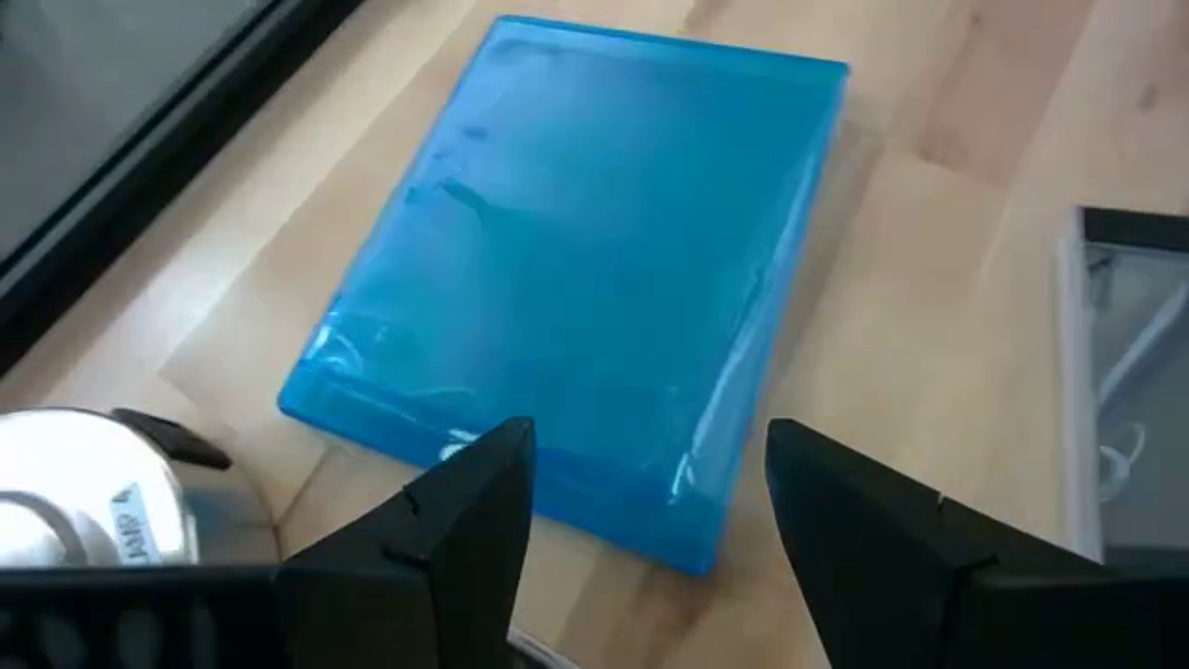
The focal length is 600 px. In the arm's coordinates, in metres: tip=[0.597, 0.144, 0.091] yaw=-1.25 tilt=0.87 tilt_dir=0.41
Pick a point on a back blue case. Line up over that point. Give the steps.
Back blue case: pixel (578, 279)
Where the gripper would land: (661, 513)
Gap right in the picture ≈ -0.021 m
Gap up in the picture ≈ 0.070 m
Picture right, in the arm's axes = (cos(yaw), sin(yaw)) = (cos(-1.25), sin(-1.25)) = (0.315, -0.949)
Picture up, in the arm's axes = (-sin(yaw), cos(yaw)) = (0.949, 0.315)
Move = gap right * picture right + gap up * picture up = -0.021 * (0.315, -0.949) + 0.070 * (0.949, 0.315) = (0.060, 0.042) m
Target = tip + move = (0.597, 0.144) + (0.060, 0.042) = (0.657, 0.186) m
Length of the move = sqrt(0.060^2 + 0.042^2) = 0.073 m
Lined up already (within 0.02 m)? 0.073 >= 0.02, so no
